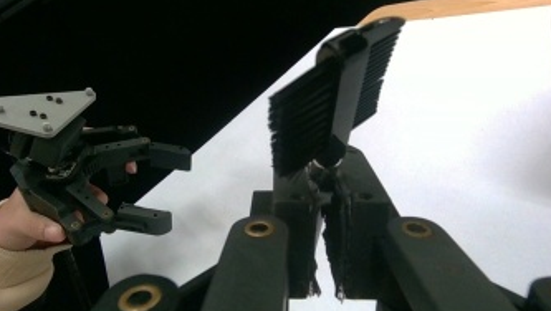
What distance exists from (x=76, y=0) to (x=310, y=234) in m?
1.084

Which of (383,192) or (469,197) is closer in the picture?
(383,192)

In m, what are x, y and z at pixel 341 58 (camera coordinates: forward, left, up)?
(0.073, -0.014, 0.020)

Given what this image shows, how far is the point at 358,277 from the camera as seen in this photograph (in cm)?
8.1

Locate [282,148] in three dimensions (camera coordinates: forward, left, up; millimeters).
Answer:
(80, -2, 2)

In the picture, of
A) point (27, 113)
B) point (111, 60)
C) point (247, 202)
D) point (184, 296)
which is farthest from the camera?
point (111, 60)

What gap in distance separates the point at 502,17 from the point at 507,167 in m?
0.216

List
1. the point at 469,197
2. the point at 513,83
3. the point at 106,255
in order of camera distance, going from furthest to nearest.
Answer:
the point at 106,255, the point at 513,83, the point at 469,197

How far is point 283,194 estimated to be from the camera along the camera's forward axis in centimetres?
8.5

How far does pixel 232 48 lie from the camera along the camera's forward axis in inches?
46.94

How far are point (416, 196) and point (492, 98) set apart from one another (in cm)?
11.0

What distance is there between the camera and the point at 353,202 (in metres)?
0.079

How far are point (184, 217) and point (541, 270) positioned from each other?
1.102 ft

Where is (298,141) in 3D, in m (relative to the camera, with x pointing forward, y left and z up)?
(0.081, -0.005, 0.003)

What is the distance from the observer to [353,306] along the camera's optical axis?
0.224m

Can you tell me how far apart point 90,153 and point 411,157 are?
272 mm

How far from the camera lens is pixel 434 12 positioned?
1.645ft

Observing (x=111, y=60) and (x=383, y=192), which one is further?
(x=111, y=60)

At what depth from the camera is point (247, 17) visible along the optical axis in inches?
47.11

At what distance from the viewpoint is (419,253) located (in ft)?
0.211

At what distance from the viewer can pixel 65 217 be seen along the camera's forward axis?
28.1cm

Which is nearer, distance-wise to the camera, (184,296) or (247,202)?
(184,296)

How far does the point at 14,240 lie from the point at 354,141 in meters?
0.311
